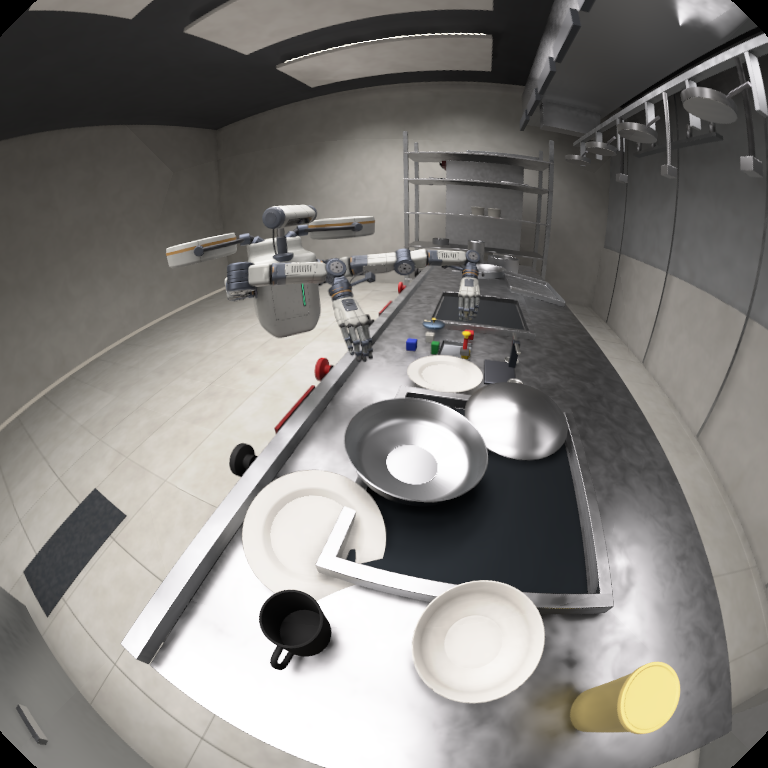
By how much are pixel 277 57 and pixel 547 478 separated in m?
5.615

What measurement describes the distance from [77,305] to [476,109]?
7.741m

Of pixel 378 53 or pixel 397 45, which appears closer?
pixel 397 45

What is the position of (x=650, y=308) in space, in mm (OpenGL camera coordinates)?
(3445, 976, -2915)

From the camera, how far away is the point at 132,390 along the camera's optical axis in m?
2.819

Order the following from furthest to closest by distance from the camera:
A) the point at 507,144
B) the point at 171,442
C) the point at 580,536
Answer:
the point at 507,144, the point at 171,442, the point at 580,536

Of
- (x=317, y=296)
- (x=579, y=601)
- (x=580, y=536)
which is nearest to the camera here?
(x=579, y=601)

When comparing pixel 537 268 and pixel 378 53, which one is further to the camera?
pixel 537 268

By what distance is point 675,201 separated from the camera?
6.731ft

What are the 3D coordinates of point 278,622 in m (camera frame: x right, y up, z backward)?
(-0.174, -0.392, -0.388)

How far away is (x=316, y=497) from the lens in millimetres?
601

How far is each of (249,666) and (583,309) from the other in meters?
6.423

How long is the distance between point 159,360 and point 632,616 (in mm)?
4760

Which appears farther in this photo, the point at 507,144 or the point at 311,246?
the point at 311,246

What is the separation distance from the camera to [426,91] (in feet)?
12.755

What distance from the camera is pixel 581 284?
16.340ft

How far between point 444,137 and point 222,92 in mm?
4131

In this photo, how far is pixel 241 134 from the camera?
5.038 metres

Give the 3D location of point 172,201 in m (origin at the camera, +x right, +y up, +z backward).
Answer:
(-4.488, 3.873, -4.751)

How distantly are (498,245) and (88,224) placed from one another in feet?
22.976

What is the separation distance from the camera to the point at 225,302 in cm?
563.9

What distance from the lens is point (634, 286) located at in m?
3.327

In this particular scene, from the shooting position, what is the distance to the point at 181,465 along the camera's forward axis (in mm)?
1913
